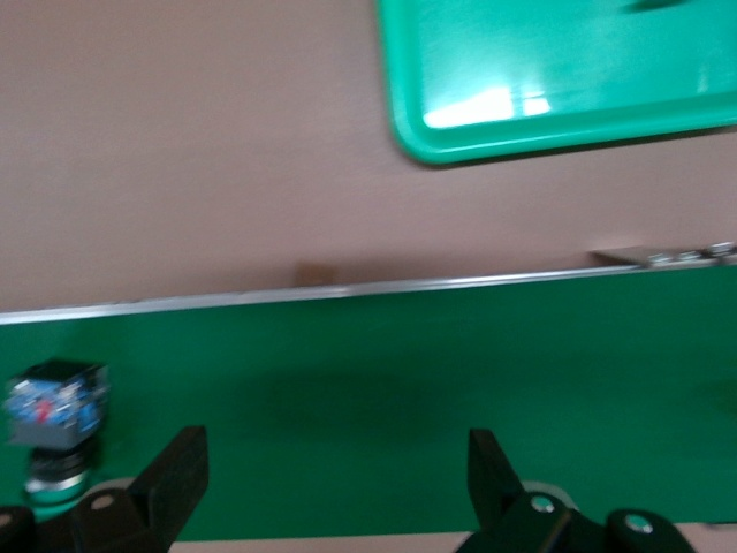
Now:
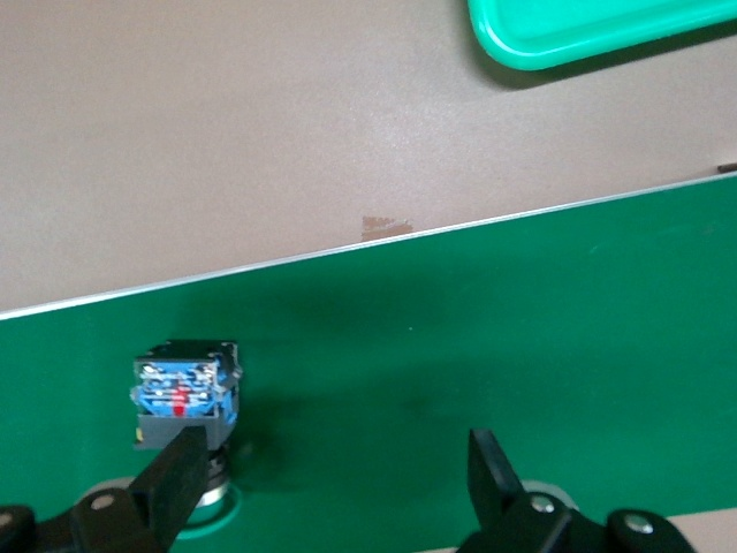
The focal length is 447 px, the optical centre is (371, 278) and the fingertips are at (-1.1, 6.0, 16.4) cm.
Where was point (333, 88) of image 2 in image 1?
[272, 153]
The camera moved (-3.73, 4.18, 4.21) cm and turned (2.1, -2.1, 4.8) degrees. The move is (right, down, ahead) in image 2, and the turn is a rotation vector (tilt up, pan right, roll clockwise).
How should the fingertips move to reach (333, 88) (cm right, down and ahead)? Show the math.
Same point in image 1: (272, 153)
Lens distortion: small
Corrected for the turn = (272, 153) rotated by (-2.1, 2.1, -4.8) degrees = (281, 179)
Parallax in y = 179 - 88 = 91 px
Pixels from centre = 179 - 278 = -99 px
Depth = (focal length × move down - pixels from centre × move ahead) / parallax = (447 × 4.18 - (-99) × 4.21) / 91 = (1868.46 - (-416.79)) / 91 = 2285.25 / 91 = 25.1 cm
Right of the camera = (x - centre x) × depth / focal length = (333 - 371) × 25.1 / 447 = -2.1 cm
Down from the camera = (y - centre y) × depth / focal length = (88 - 278) × 25.1 / 447 = -10.7 cm
Offset = (right, down, depth) - fingertips = (-2.1, -10.7, 25.1) - (-1.1, 6.0, 16.4) = (-1.0, -16.7, 8.7) cm
Is that point where the fingertips would close? no
